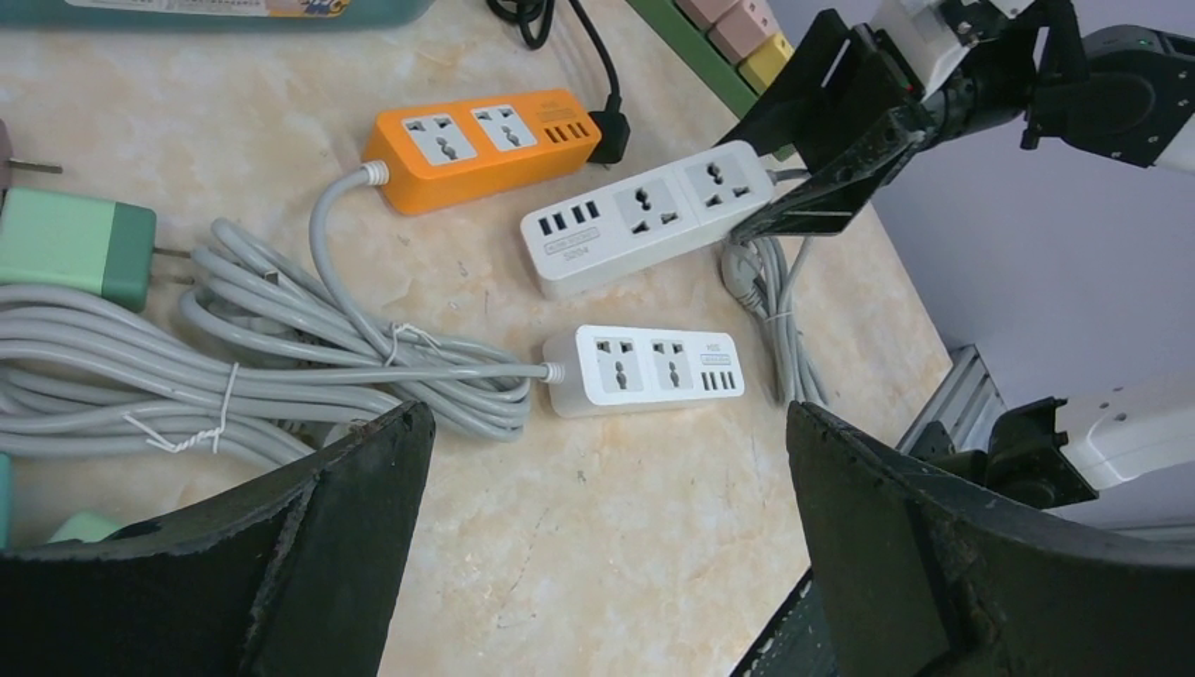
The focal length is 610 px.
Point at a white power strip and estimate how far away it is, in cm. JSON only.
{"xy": [670, 210], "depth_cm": 37.6}
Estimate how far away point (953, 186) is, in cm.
77.9
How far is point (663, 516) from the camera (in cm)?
40.2
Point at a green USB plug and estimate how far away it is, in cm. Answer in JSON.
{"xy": [76, 240], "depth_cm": 23.1}
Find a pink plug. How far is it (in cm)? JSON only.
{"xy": [744, 27], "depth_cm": 56.0}
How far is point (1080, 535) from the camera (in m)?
0.073
